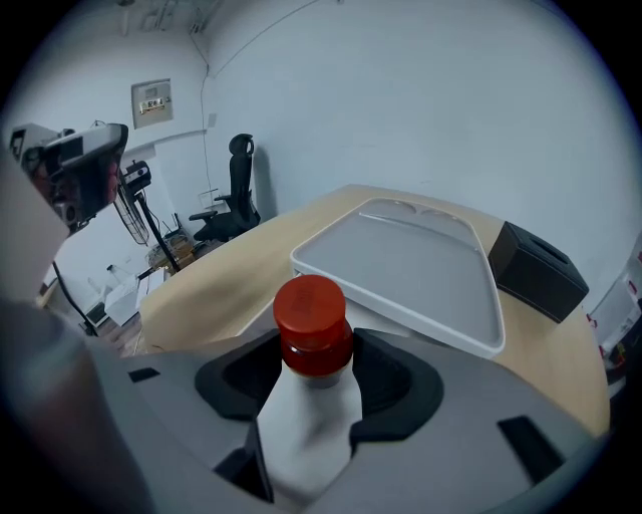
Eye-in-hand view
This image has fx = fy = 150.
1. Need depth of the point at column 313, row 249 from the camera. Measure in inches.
I'd estimate 6.0 in.
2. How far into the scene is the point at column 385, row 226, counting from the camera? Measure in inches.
The point at column 385, row 226 sits about 7.3 in away.
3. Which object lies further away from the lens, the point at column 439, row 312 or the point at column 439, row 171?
The point at column 439, row 171, by depth.
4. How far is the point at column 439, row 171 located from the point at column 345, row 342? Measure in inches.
They're about 34.6 in apart.
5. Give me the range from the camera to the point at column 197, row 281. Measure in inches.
I'd estimate 9.0 in.
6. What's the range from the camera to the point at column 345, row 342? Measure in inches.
It's roughly 2.9 in from the lens.
